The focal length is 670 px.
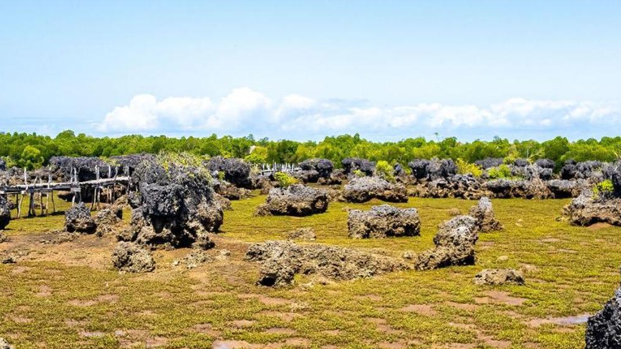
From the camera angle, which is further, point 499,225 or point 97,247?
point 499,225

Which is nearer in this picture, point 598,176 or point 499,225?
point 499,225

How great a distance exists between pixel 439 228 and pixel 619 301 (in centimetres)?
1938

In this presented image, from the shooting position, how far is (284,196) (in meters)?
42.1

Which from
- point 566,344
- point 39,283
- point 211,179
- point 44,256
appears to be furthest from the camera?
point 211,179

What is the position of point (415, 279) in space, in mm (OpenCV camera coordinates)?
(3443, 3457, 22999)

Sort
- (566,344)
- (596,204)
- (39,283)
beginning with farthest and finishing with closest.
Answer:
1. (596,204)
2. (39,283)
3. (566,344)

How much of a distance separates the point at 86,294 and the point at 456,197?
3905 cm

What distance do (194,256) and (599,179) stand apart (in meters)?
40.7

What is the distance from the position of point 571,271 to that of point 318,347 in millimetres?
12692

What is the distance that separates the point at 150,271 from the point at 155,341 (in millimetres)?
8167

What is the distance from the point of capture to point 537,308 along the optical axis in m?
19.4

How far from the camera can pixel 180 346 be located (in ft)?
50.7

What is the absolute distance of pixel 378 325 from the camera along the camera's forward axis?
57.4 feet

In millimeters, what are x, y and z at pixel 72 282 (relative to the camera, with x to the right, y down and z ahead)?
(-7900, 3562, 22002)

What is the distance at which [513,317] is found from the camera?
60.6 ft

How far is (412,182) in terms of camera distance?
62287 millimetres

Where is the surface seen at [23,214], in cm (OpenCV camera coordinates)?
(-1852, 262, 4231)

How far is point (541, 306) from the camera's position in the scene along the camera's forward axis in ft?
64.1

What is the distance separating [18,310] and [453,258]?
15.0 m

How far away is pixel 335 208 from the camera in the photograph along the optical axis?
45500 millimetres

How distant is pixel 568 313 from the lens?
18.8 m

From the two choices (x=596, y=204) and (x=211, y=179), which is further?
(x=596, y=204)
